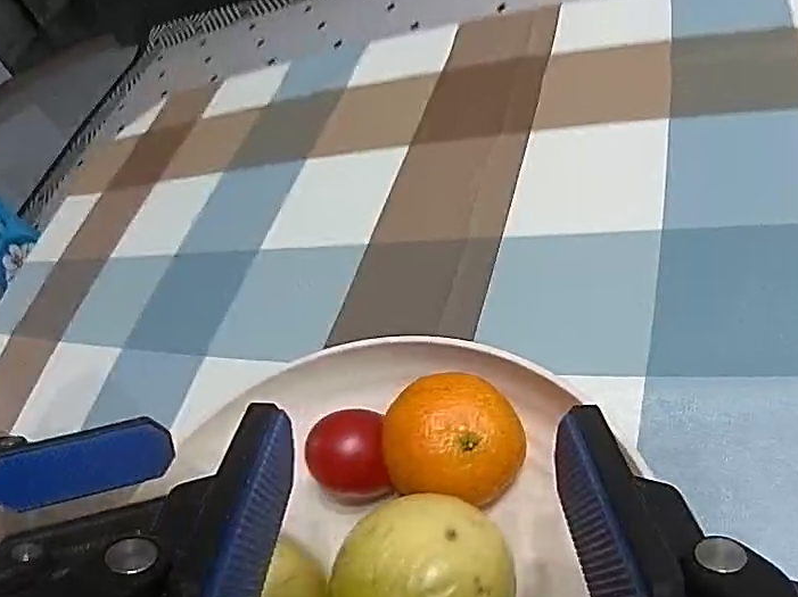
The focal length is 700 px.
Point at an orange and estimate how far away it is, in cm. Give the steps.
Location: (450, 428)
Opposite edges: (383, 424), (524, 448)
Span in pixels = sqrt((524 - 383)**2 + (448 - 424)**2) = 143 px
True span ~ 4.1 cm
Depth = focal length * true span / span in pixels = 700 * 4.1 / 143 = 20.1 cm
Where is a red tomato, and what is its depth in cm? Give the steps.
Location: (343, 453)
Opposite edges: (339, 411), (351, 498)
Span in pixels = sqrt((351 - 339)**2 + (498 - 411)**2) = 88 px
True span ~ 2.7 cm
Depth = focal length * true span / span in pixels = 700 * 2.7 / 88 = 21.5 cm
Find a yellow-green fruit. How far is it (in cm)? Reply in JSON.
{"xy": [425, 577], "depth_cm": 15.2}
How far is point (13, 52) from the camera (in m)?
2.591
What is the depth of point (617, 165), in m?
0.284
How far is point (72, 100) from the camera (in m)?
2.167
